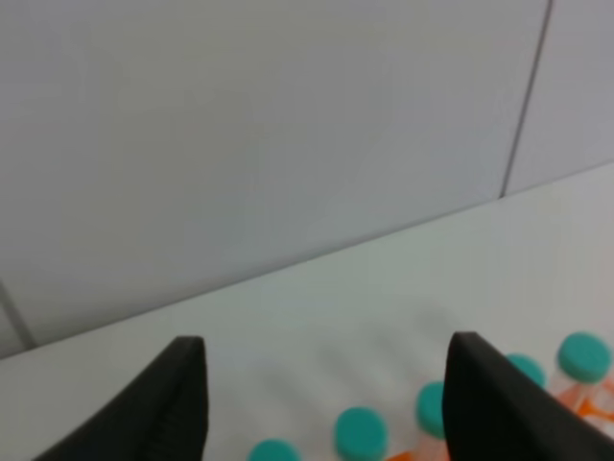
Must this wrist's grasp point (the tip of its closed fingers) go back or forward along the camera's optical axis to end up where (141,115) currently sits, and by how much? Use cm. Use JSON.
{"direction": "forward", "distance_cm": 26.1}

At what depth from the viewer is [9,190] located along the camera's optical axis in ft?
1.232

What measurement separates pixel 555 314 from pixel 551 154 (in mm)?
216

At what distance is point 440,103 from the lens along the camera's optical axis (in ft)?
1.648

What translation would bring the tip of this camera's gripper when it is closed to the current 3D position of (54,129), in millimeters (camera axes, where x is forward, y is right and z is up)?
(242, -164, 95)

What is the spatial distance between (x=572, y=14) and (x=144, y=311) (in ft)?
1.478

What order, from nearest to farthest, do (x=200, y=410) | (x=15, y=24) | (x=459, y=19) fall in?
(x=200, y=410)
(x=15, y=24)
(x=459, y=19)

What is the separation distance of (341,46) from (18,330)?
321 millimetres

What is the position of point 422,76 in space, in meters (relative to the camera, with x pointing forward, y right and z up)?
(0.475, 0.089, 0.128)

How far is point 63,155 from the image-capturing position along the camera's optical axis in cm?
37.8

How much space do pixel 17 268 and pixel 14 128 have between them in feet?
0.358

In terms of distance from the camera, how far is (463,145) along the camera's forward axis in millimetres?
550

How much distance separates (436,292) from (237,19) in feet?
0.898

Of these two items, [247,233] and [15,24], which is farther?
[247,233]

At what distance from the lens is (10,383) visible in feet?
1.390

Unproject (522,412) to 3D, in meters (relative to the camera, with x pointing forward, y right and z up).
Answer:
(0.090, 0.032, -0.027)

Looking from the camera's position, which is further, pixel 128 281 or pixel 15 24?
pixel 128 281

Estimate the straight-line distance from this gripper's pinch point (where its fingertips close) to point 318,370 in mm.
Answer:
318

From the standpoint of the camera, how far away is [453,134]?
0.535 metres

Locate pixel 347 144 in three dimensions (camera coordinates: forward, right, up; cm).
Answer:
(48.1, 2.9, 7.4)

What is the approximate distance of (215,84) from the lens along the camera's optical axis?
0.393 meters

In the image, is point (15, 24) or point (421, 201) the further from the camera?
point (421, 201)

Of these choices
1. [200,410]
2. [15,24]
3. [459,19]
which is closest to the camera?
[200,410]

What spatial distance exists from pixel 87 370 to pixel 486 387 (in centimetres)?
39.7

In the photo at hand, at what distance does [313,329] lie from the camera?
464mm

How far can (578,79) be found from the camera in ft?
1.877

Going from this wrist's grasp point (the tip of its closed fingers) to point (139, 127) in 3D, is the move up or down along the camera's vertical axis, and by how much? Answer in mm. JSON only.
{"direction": "up", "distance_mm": 101}
